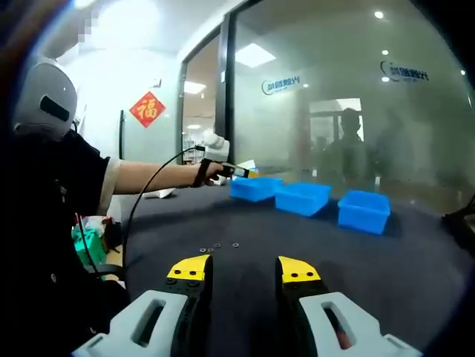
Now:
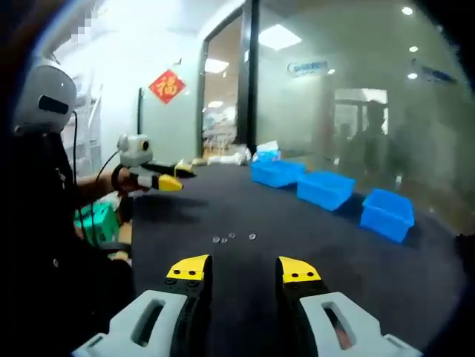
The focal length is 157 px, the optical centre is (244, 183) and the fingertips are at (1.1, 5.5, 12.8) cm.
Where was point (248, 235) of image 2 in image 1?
[231, 244]
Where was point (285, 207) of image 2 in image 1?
[264, 218]
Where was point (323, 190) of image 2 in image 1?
[300, 198]
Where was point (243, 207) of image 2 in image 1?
[225, 220]
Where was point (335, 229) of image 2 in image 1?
[315, 232]
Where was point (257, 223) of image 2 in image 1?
[240, 233]
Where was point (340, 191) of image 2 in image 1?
[316, 197]
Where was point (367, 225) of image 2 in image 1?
[345, 224]
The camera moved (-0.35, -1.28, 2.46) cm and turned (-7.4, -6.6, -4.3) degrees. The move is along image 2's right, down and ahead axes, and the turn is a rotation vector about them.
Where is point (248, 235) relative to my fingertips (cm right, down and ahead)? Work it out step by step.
Match in image 1: (231, 244)
Lens distortion: too large to triangulate
Depth ~ 23.7 cm
Right of the camera ~ 0.5 cm
Down from the camera ~ 8.1 cm
From the fingertips = (right, down, depth) - fingertips = (0.5, 8.1, 23.7) - (1.1, 5.5, 12.8) = (-0.6, 2.6, 10.9) cm
Between the fingers? no
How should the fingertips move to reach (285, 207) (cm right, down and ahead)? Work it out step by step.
Match in image 1: (264, 218)
Lens distortion: small
With the camera's turn undone = (264, 218) rotated by (7.4, 6.6, 4.3) degrees = (280, 200)
Disparity in y = 200 - 207 = -7 px, too small to triangulate
Depth ~ 33.4 cm
Right of the camera ~ 8.9 cm
Down from the camera ~ 5.4 cm
From the fingertips = (right, down, depth) - fingertips = (8.9, 5.4, 33.4) - (1.1, 5.5, 12.8) = (7.8, -0.1, 20.6) cm
Between the fingers? no
